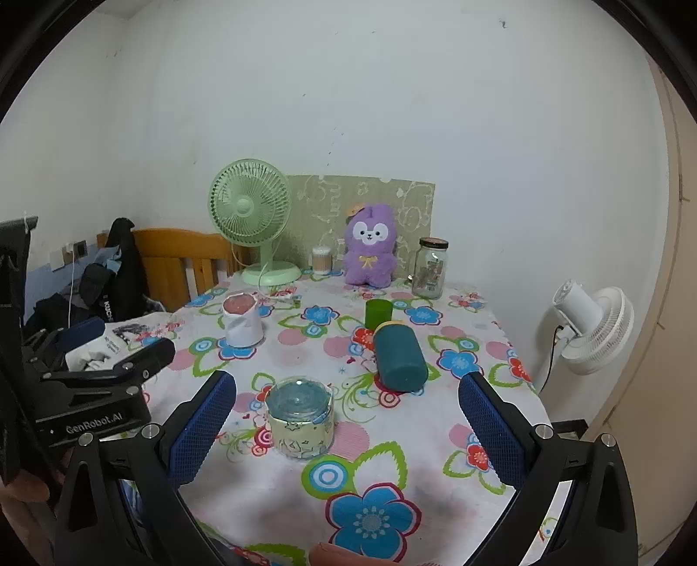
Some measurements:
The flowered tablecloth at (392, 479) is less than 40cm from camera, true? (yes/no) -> yes
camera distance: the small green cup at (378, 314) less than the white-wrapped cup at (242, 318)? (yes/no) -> no
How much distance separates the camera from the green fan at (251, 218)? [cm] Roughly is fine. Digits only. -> 57
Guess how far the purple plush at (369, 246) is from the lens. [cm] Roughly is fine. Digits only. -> 67
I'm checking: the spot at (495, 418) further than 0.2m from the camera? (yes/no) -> no
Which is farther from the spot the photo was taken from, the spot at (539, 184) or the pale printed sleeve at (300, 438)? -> spot at (539, 184)
